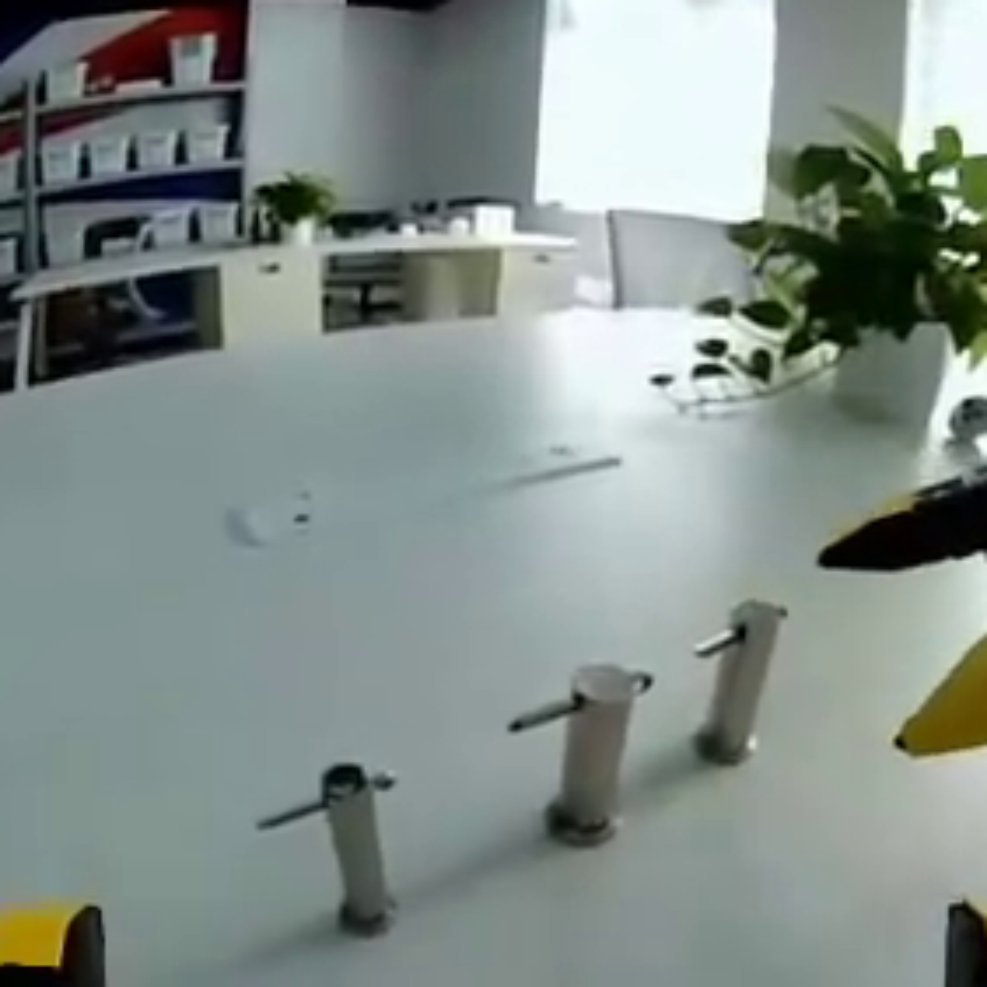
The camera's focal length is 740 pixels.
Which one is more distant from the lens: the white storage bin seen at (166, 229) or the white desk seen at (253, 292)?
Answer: the white storage bin
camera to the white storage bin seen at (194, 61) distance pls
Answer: 3793 mm
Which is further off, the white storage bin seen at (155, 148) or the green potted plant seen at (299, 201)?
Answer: the white storage bin
